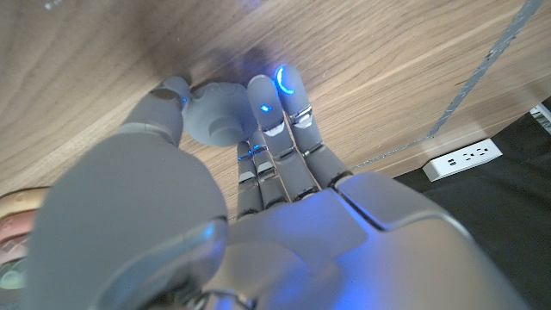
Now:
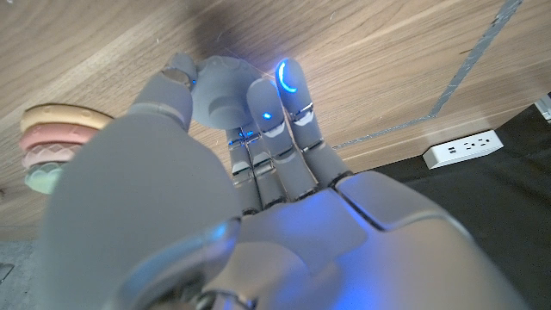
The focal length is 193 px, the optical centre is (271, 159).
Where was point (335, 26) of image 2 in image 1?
[329, 81]
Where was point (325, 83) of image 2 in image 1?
[321, 128]
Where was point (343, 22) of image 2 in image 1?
[337, 77]
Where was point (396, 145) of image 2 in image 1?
[396, 164]
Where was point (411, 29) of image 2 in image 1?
[407, 73]
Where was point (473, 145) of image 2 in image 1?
[472, 156]
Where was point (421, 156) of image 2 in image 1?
[421, 169]
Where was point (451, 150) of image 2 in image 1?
[451, 162]
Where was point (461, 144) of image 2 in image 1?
[461, 155]
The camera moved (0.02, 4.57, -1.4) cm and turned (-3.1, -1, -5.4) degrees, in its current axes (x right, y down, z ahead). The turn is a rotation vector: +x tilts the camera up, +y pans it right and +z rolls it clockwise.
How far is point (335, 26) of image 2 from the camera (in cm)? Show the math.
In image 1: (329, 81)
Lens distortion: small, but non-square pixels can throw off triangulation
Depth by eye ≈ 17.4 cm
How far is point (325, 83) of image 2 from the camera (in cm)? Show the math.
In image 1: (321, 128)
Lens distortion: small, but non-square pixels can throw off triangulation
Depth by eye ≈ 23.8 cm
